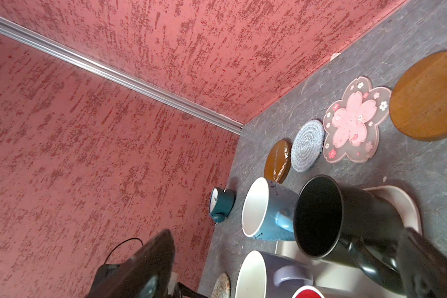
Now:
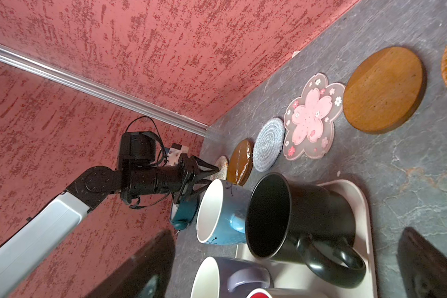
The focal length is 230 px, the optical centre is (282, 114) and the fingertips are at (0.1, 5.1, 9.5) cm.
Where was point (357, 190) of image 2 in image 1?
[406, 198]
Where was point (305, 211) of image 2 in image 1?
[355, 214]
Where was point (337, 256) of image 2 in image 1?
[387, 261]
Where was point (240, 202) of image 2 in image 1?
[284, 201]
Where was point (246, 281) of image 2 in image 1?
[291, 277]
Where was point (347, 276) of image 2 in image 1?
[399, 282]
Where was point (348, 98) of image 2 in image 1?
[395, 103]
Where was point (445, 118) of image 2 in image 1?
out of view
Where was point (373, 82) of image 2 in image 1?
[424, 87]
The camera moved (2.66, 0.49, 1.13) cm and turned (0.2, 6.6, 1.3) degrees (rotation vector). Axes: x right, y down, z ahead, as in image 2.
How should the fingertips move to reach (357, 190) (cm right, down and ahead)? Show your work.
Same point in image 1: (406, 198)
Lens distortion: small
Without the rotation = (406, 198) rotated by (-0.2, -6.6, -1.3) degrees = (376, 192)
Shift in x = 376 - 357 = 19 px
Pixels from centre = 376 - 282 = 94 px
Depth = (focal length * move right - pixels from centre * move ahead) / shift = (230 * 2.66 - 94 * 1.13) / 19 = (611.8 - 106.22) / 19 = 505.58 / 19 = 26.6 cm
Right of the camera ~ 8.6 cm
Down from the camera ~ 8.3 cm
From the fingertips = (right, down, depth) - fingertips = (8.6, 8.3, 26.6) - (0.1, 5.1, 9.5) = (8.5, 3.2, 17.1) cm
Between the fingers? no
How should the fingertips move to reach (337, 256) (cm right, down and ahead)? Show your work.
Same point in image 1: (387, 261)
Lens distortion: small
Without the rotation = (387, 261) rotated by (-0.2, -6.6, -1.3) degrees = (360, 254)
Shift in x = 360 - 337 = 23 px
Pixels from centre = 360 - 282 = 78 px
Depth = (focal length * move right - pixels from centre * move ahead) / shift = (230 * 2.66 - 78 * 1.13) / 23 = (611.8 - 88.14) / 23 = 523.66 / 23 = 22.8 cm
Right of the camera ~ 5.4 cm
Down from the camera ~ 13.2 cm
From the fingertips = (right, down, depth) - fingertips = (5.4, 13.2, 22.8) - (0.1, 5.1, 9.5) = (5.3, 8.1, 13.3) cm
Between the fingers? no
